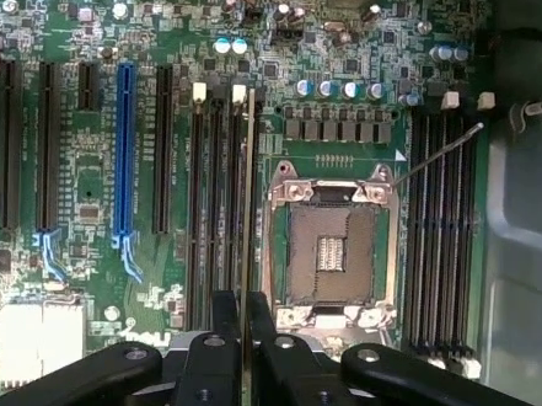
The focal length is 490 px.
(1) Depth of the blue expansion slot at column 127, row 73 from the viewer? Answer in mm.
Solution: roughly 255 millimetres
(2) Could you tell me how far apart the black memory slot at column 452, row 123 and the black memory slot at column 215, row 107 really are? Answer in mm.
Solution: roughly 133 millimetres
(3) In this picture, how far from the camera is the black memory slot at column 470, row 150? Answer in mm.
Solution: roughly 271 millimetres
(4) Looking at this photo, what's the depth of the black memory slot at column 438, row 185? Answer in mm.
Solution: roughly 273 millimetres
